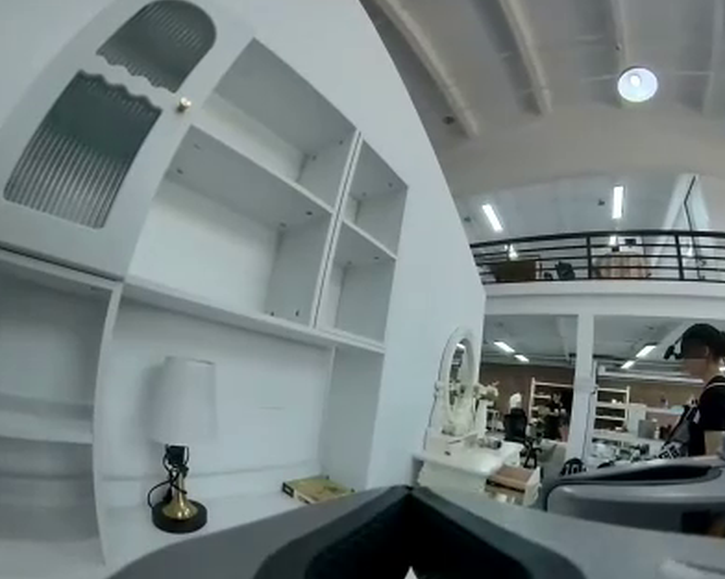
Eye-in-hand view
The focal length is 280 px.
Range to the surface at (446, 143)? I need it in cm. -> 512.8 centimetres
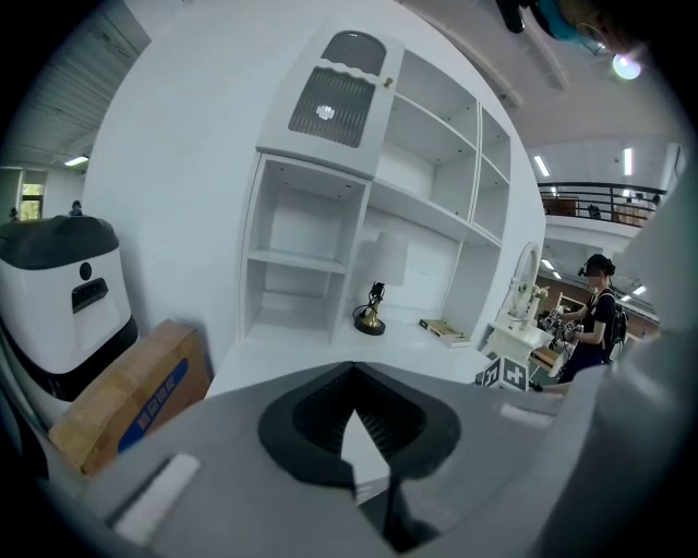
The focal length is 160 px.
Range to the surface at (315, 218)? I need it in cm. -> 60.6 centimetres
